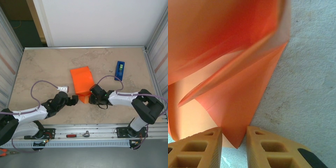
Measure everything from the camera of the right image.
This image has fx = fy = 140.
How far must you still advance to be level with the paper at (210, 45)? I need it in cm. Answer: 0.8 cm forward.
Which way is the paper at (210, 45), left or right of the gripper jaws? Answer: Left, no doubt.
